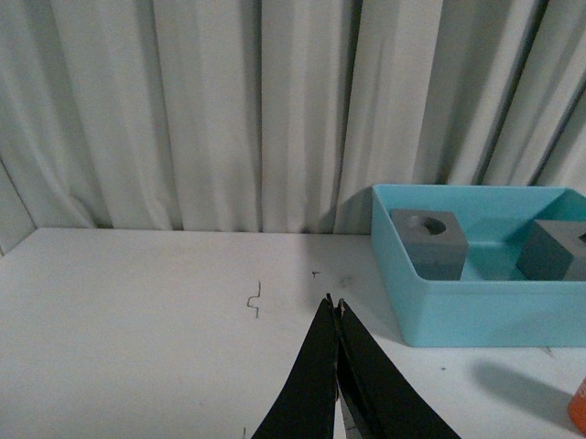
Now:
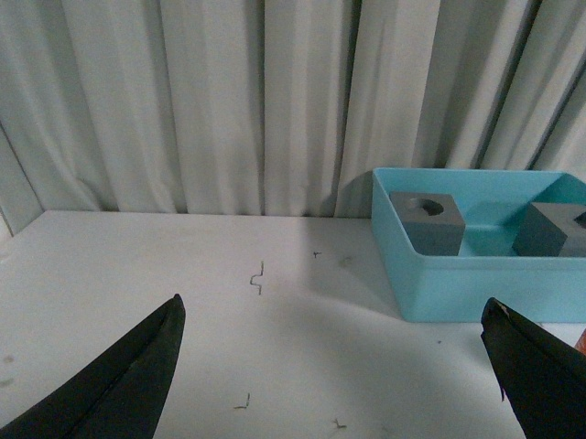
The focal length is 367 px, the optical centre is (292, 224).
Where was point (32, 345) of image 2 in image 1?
[16, 373]
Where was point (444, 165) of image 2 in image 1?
[446, 181]
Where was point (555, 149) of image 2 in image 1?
[559, 164]
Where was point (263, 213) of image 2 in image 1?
[260, 230]
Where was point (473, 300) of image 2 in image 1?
[478, 324]
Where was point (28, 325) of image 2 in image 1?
[14, 351]
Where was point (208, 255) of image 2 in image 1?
[203, 274]
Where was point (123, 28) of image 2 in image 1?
[115, 43]
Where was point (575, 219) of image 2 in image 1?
[580, 238]
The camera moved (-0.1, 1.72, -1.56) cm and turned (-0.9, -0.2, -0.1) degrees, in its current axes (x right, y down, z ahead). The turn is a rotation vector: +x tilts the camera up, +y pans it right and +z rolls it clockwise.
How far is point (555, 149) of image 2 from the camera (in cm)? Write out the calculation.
Same point in image 1: (559, 164)
Lens distortion: small
Corrected for the turn = (559, 164) rotated by (0.9, 0.2, 0.1) degrees = (562, 158)
Disparity in y = 158 - 149 = 9 px, too small to triangulate
Estimated depth ≈ 56.3 cm
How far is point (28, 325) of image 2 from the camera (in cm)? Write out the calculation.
Same point in image 1: (14, 351)
Lens distortion: small
Corrected for the turn = (14, 351) rotated by (0.9, 0.2, 0.1) degrees = (17, 344)
Disparity in y = 344 - 325 = 19 px
Pixels from centre = 344 - 224 = 120 px
Depth = (focal length * move down - pixels from centre * move ahead) / disparity = (367 * 1.72 - 120 * (-1.56)) / 19 = (631.24 - (-187.2)) / 19 = 818.44 / 19 = 43.1 cm
